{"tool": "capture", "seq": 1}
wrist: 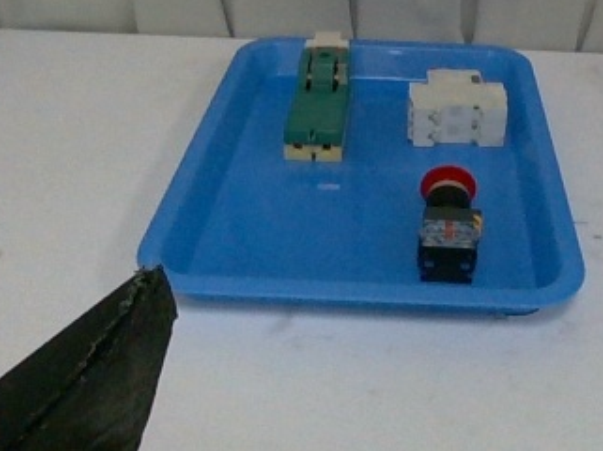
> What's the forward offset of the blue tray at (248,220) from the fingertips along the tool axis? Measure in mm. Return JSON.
{"answer_mm": 333}
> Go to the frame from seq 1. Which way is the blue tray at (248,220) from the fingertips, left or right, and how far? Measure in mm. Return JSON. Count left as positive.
{"left_mm": 109}
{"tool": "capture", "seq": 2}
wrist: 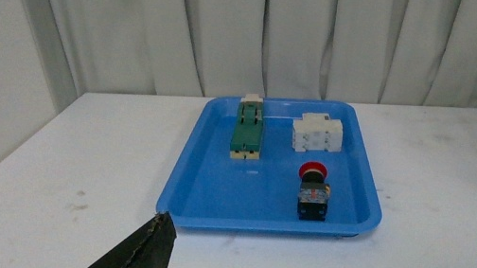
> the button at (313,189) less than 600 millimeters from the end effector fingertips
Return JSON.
{"answer": true}
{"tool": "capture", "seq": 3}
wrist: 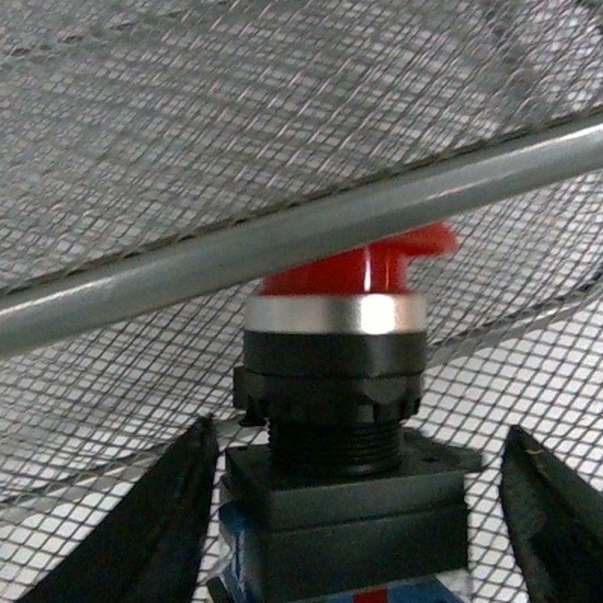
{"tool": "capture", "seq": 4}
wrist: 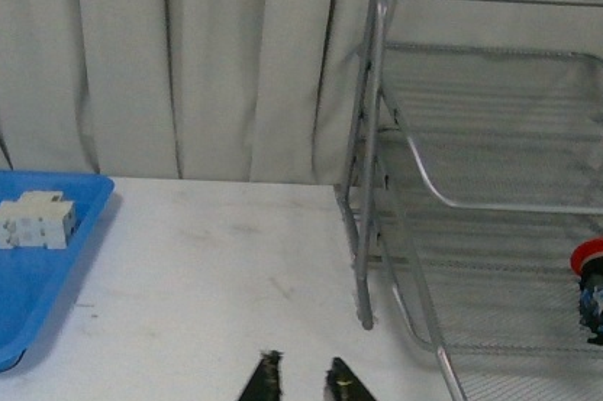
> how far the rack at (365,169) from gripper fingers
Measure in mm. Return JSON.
{"answer_mm": 437}
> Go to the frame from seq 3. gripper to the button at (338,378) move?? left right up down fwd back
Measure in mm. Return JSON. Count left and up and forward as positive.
{"left_mm": 3, "up_mm": 14, "forward_mm": -7}
